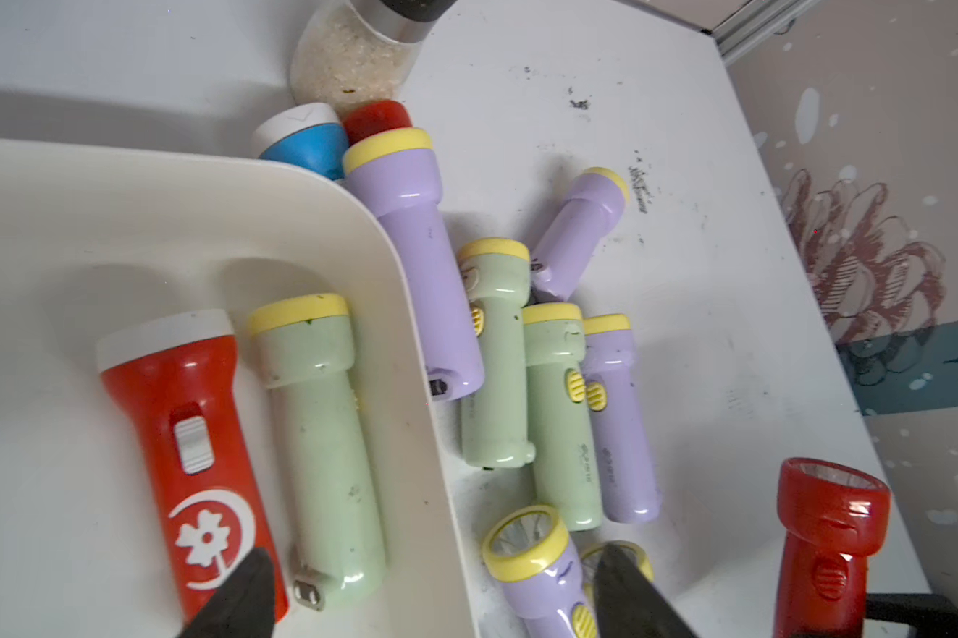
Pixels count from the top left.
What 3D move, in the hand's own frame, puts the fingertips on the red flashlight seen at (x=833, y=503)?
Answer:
Go 199 millimeters to the right, 109 millimeters down and 108 millimeters forward.
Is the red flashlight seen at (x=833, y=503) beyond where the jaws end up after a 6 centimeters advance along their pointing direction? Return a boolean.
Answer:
true
